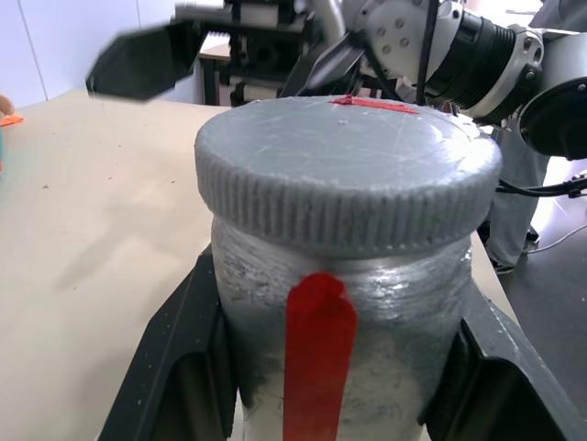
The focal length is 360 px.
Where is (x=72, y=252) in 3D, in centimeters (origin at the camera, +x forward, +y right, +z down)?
(30.3, -18.7, 2.6)

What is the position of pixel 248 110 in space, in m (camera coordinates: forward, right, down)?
(0.070, -0.009, -0.022)

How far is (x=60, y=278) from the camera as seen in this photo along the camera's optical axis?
0.909ft

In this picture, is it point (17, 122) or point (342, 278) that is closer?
point (342, 278)

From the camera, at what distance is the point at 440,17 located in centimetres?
21.8

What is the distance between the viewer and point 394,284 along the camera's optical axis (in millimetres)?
54

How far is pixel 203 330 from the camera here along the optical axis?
60 millimetres

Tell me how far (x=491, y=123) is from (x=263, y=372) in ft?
0.87

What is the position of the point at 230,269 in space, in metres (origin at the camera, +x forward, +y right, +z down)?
(0.059, -0.010, 0.008)

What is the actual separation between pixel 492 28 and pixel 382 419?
0.817ft

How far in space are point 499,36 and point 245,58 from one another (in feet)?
0.55

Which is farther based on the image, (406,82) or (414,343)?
(406,82)

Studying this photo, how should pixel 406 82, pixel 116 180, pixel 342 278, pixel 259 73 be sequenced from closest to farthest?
pixel 342 278 → pixel 259 73 → pixel 406 82 → pixel 116 180

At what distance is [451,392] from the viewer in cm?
6.2

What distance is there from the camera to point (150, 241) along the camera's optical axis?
0.32 meters

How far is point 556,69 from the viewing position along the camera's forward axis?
228 millimetres

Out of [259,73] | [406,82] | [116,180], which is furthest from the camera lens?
[116,180]

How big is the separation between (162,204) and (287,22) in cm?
26.8

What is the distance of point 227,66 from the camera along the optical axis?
0.18m

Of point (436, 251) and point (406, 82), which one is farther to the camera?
point (406, 82)

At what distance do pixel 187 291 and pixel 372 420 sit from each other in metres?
0.04

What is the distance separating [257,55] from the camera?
6.52 inches

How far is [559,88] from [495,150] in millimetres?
220
